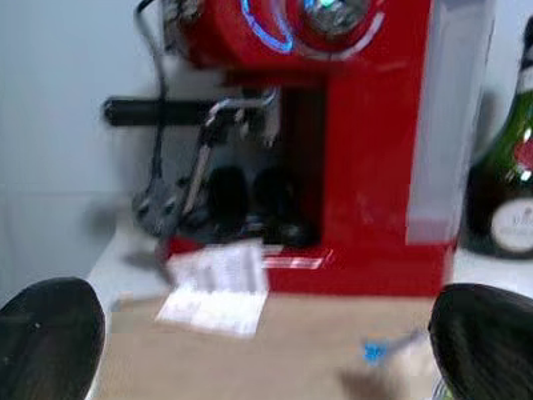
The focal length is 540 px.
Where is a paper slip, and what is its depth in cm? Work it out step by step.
Location: (220, 295)
Opposite edges: (170, 274), (267, 292)
Size in pixels = sqrt((267 - 170)^2 + (292 - 274)^2) = 99 px
True size ≈ 8.2 cm
Distance = focal length * true size / size in pixels = 540 * 8.2 / 99 = 44.7 cm
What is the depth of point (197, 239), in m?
0.488
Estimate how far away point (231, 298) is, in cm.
43.9
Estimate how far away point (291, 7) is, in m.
0.389
